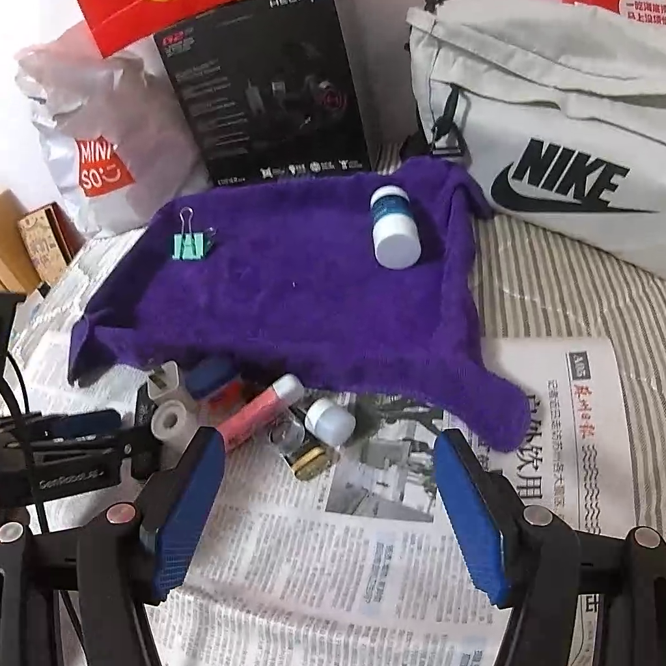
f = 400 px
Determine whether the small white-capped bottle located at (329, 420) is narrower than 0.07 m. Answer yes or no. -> yes
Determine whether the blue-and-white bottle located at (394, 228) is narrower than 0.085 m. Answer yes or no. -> yes
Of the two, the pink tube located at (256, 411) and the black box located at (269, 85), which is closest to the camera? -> The pink tube is closer.
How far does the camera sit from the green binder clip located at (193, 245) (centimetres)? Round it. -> I'd say 39 cm.
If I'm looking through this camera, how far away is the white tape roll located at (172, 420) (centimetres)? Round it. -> Around 25 cm.
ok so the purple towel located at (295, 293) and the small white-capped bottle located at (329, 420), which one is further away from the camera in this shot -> The purple towel lies farther out.
